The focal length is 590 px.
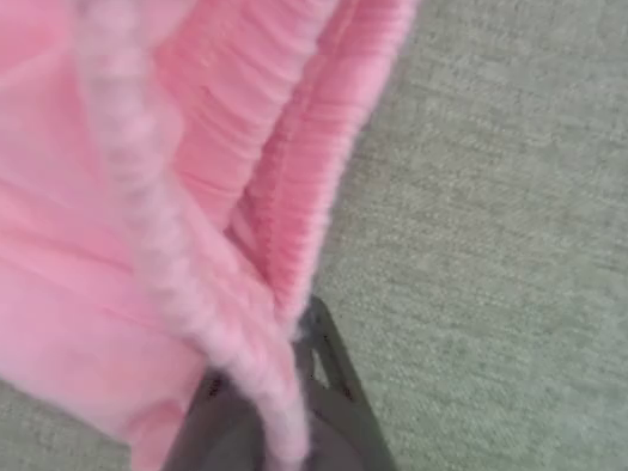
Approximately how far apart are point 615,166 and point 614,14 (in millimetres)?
26

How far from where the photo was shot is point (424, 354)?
0.107m

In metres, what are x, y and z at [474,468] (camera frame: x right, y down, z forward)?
(0.028, 0.041, 0.107)

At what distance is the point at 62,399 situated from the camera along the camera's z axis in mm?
109

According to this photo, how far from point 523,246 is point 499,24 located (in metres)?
0.039

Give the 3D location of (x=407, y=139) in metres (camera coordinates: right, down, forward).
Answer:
(0.016, -0.017, 0.107)

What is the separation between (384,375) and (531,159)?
4.6 cm

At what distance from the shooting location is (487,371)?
0.349 ft

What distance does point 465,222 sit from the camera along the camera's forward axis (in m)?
0.107

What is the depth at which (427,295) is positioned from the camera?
10.7 cm

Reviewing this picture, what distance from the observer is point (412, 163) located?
4.22 inches

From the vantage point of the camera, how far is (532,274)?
0.348ft

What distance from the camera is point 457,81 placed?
0.107m

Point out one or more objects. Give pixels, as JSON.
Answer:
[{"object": "waistband", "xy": [256, 101]}]

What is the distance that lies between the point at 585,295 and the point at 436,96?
0.141 ft
